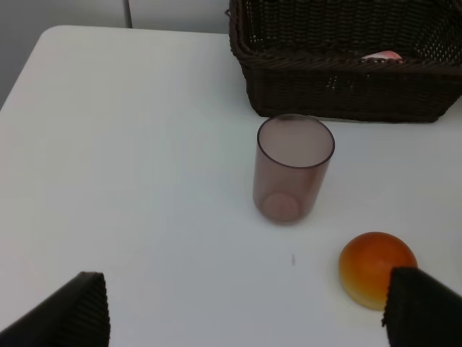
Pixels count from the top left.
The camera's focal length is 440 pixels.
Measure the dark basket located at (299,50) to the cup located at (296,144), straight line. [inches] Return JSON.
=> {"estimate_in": 10.4}
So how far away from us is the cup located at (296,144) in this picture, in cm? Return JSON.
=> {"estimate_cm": 43.5}
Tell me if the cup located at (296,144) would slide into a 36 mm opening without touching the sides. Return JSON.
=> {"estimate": false}
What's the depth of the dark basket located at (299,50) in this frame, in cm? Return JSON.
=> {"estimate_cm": 65.0}
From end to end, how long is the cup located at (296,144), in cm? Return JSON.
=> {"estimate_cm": 10.9}
